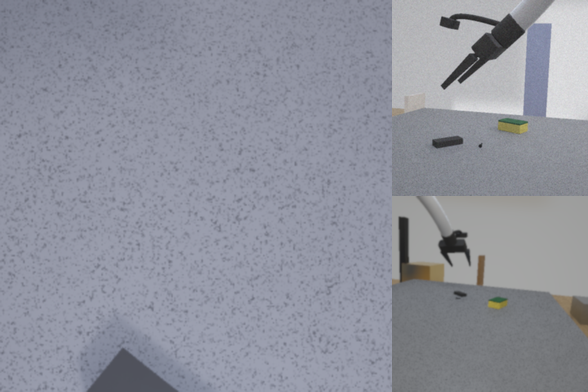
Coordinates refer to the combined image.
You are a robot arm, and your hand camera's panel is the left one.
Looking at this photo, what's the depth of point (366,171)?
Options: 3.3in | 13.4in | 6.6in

13.4in

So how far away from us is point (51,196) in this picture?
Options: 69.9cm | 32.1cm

32.1cm

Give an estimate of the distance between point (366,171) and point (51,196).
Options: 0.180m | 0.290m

0.180m

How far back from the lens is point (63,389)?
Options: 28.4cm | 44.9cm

28.4cm

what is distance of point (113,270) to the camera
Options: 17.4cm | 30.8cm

30.8cm

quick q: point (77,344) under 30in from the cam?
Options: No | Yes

Yes

